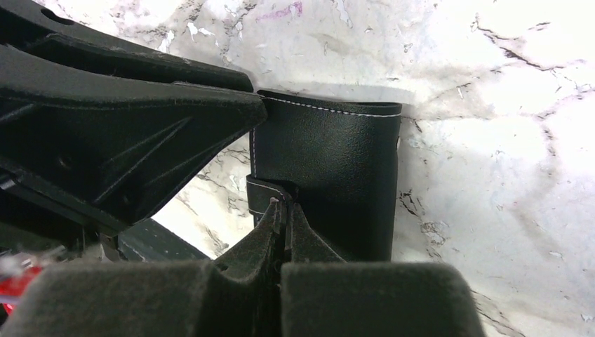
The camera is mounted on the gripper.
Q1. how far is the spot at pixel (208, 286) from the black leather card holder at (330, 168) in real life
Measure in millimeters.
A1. 107mm

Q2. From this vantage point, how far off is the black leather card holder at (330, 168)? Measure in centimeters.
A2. 13.9cm

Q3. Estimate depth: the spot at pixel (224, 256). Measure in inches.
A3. 3.3in

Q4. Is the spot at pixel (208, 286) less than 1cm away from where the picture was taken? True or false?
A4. false

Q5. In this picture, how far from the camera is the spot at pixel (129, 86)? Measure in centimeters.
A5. 10.4cm

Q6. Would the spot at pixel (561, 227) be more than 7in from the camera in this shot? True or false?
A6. false

